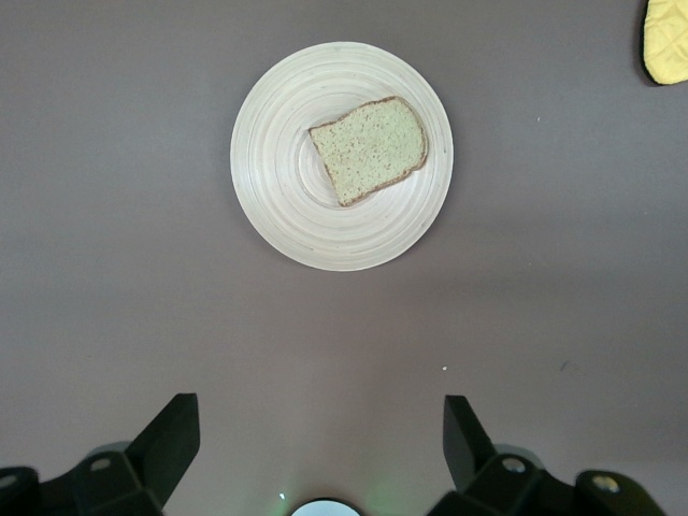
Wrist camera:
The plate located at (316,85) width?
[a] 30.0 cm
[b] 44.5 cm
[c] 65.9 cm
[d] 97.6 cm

a

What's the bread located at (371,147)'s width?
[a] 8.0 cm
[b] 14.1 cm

b

